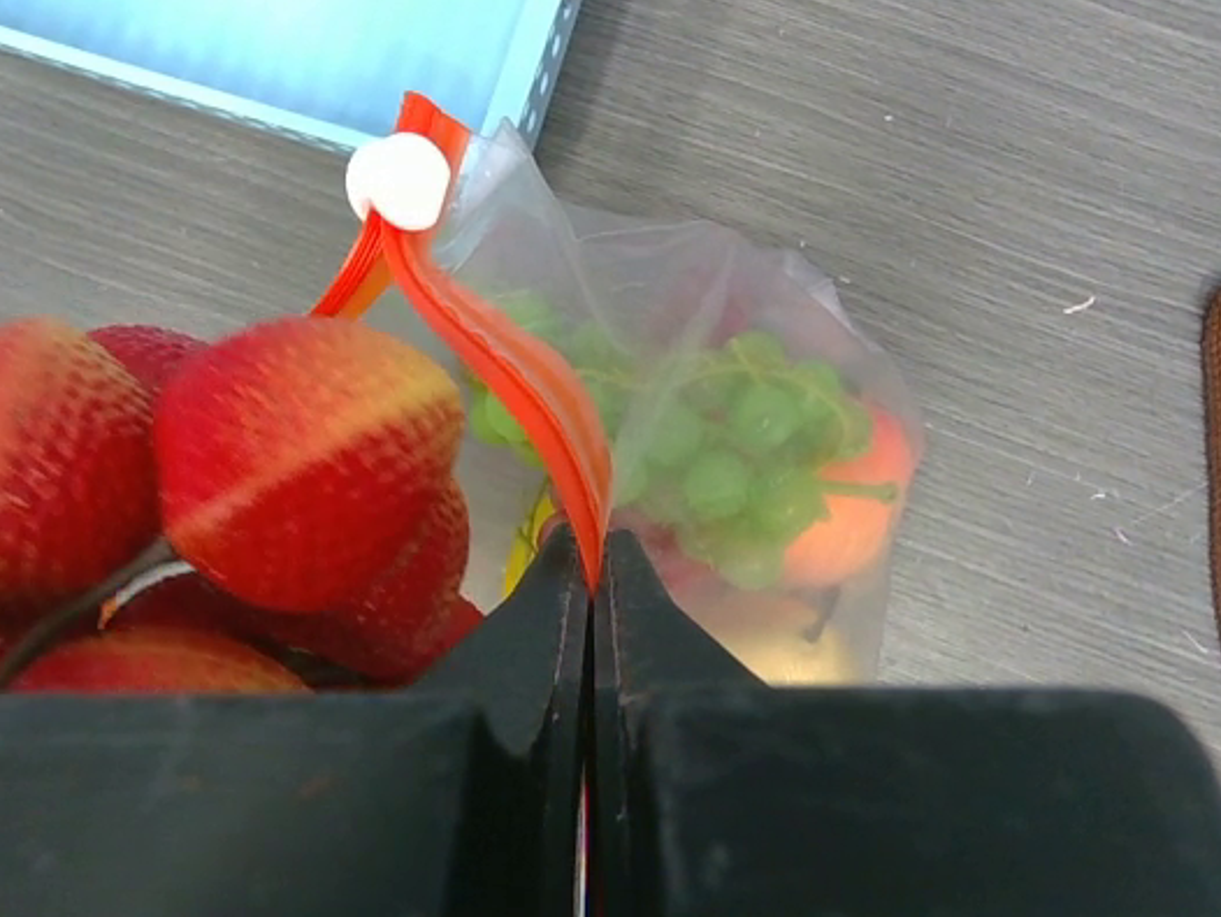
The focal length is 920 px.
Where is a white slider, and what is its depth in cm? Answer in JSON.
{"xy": [398, 175], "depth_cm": 14.2}
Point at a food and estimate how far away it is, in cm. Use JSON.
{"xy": [309, 430], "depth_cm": 9.8}
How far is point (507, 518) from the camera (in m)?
0.36
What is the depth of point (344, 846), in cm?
3.2
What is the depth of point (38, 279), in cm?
38.9
